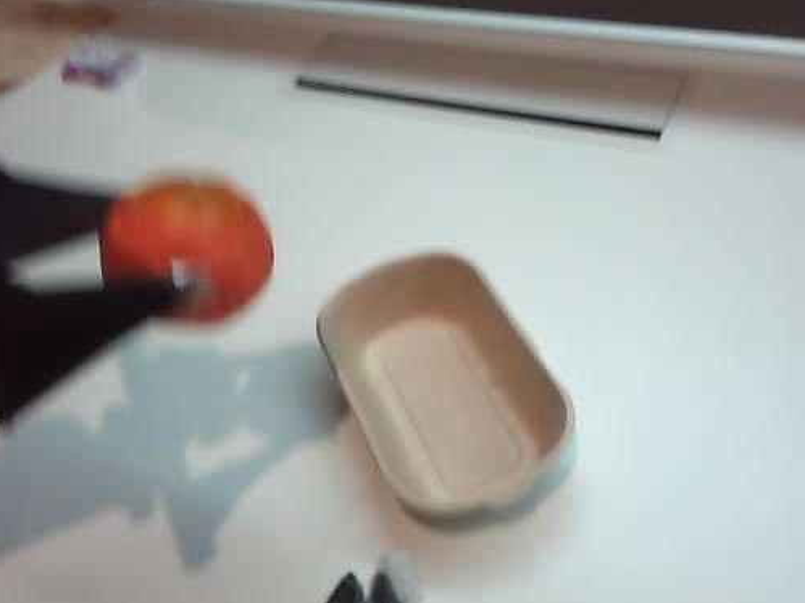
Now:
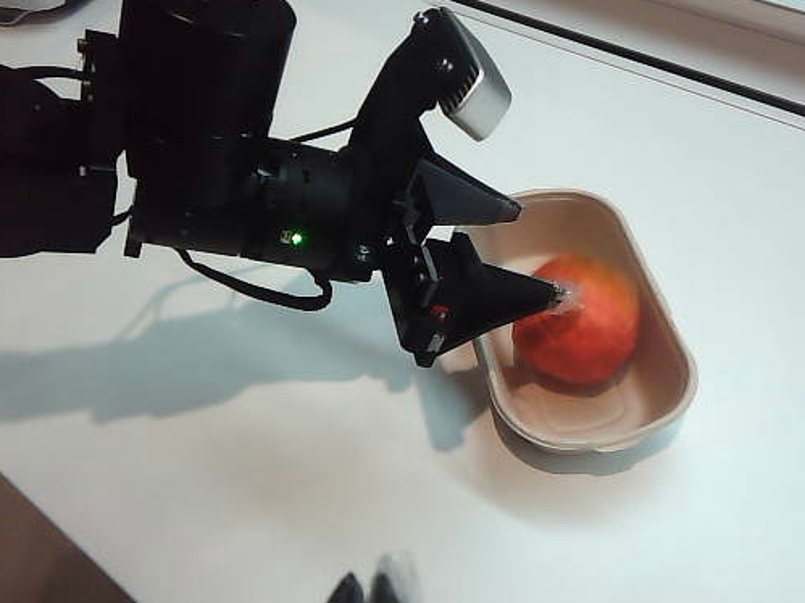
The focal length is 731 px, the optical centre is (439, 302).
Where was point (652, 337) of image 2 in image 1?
[527, 378]
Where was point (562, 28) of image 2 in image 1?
[411, 95]
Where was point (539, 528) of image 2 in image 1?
[453, 594]
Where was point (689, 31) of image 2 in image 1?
[529, 77]
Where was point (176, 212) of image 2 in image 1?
moved
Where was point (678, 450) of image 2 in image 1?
[577, 484]
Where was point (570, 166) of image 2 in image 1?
[436, 225]
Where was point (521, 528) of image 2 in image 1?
[435, 598]
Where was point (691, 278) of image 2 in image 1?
[564, 310]
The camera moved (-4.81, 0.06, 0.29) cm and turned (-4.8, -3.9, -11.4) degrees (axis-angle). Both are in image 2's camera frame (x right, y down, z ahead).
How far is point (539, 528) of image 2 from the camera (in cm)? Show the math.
Match in image 1: (453, 594)
Lens distortion: small
Corrected for the turn = (453, 594) rotated by (4.8, 3.9, 11.4) degrees = (451, 528)
Shift in x = 451 - 539 = -88 px
Pixels from centre = 451 - 439 = 12 px
Depth = (focal length * move right - pixels from centre * move ahead) / shift = (731 * (-4.81) - 12 * 0.29) / (-88) = (-3516.11 - 3.48) / (-88) = -3519.59 / (-88) = 40.0 cm
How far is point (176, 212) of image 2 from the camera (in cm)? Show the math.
Match in image 1: it moved, so can't triangulate
Depth by eye ~ 30.2 cm
